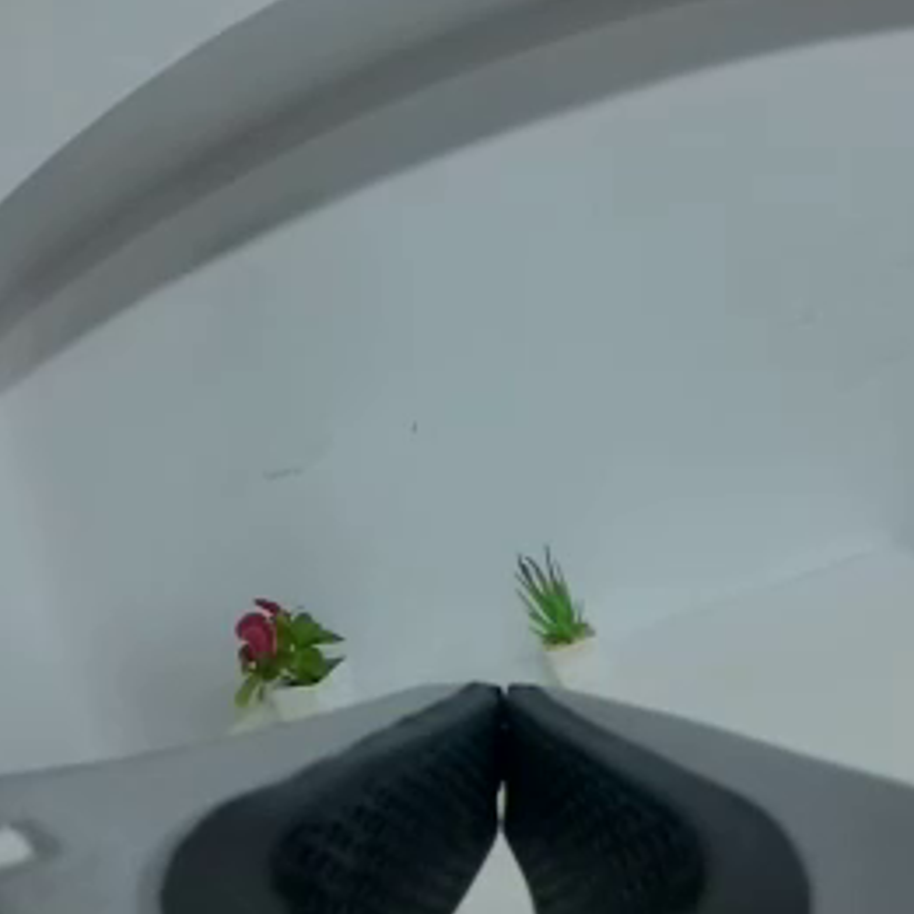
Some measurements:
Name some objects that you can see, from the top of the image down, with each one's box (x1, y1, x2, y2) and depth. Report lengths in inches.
small green potted plant: [518, 550, 595, 686], 18.8 in
small green potted plant: [235, 599, 350, 721], 19.2 in
white flower vase: [543, 634, 602, 690], 18.1 in
white flower vase: [266, 662, 357, 721], 19.2 in

